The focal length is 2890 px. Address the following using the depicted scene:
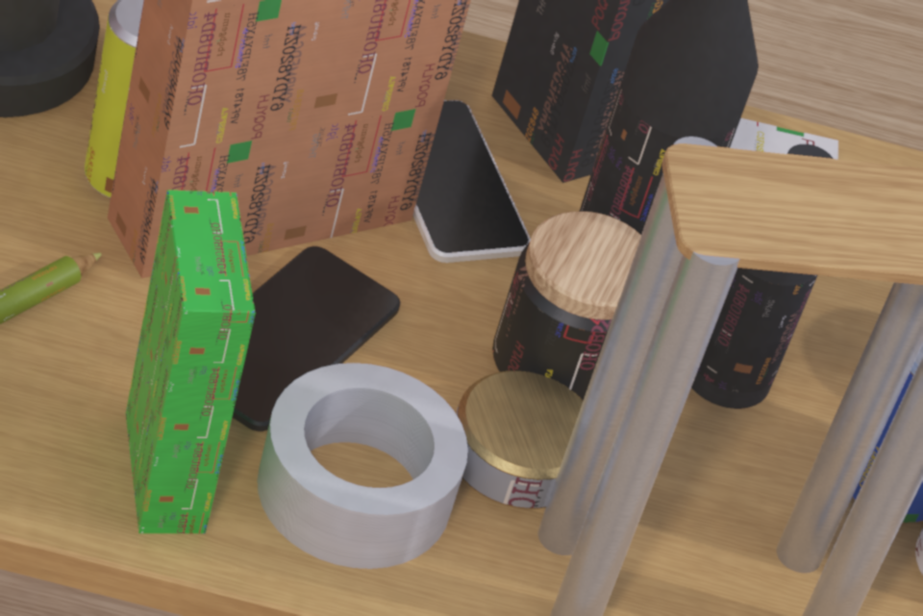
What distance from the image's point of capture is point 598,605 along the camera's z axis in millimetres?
1613

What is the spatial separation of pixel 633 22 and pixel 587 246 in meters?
0.175

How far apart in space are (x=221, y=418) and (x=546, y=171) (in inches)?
16.57

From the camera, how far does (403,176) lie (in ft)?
5.949

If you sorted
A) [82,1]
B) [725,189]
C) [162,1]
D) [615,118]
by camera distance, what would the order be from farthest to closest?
[82,1]
[615,118]
[162,1]
[725,189]

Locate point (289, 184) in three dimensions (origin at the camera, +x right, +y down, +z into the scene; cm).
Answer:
(-10.5, -7.6, 176.6)

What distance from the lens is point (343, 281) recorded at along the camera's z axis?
1.788m

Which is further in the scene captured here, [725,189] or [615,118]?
[615,118]

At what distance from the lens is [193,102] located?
167.1 centimetres

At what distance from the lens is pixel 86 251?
69.75 inches

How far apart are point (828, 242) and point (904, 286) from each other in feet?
0.378

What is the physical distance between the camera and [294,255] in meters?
1.807

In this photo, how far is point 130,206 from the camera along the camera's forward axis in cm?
175.7

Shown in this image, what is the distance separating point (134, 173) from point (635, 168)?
0.995ft

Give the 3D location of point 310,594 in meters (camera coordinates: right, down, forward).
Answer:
(-0.085, 0.161, 1.621)

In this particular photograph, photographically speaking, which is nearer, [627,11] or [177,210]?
[177,210]

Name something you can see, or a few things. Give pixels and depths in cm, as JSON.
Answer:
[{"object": "box", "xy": [188, 361], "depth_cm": 152.7}, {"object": "can", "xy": [516, 435], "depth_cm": 169.0}]

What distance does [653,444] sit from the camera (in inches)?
59.65
